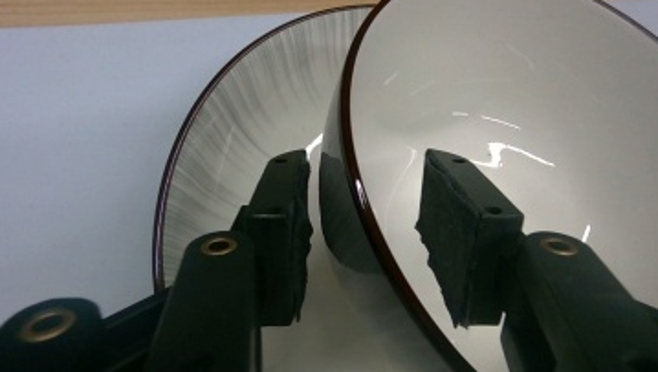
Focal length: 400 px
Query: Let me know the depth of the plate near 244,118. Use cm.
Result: That's 12.7 cm.
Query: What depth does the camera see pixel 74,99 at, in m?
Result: The camera is 0.139 m from pixel 74,99.
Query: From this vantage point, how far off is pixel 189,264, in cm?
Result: 6.7 cm, roughly.
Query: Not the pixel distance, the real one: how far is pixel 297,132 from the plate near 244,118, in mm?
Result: The distance is about 21 mm.
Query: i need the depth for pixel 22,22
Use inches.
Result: Maybe 6.7 in.
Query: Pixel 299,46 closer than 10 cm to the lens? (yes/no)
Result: No
